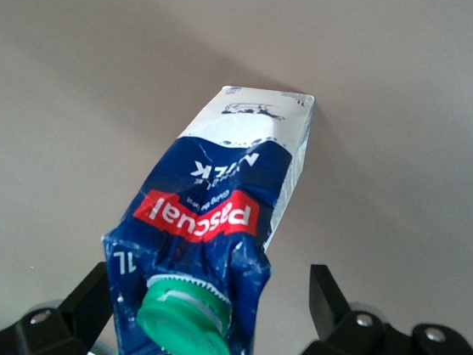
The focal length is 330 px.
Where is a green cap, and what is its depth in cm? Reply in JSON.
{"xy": [182, 316], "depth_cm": 9.8}
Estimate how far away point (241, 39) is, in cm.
24.8
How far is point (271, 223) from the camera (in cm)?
12.9
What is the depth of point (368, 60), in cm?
23.3
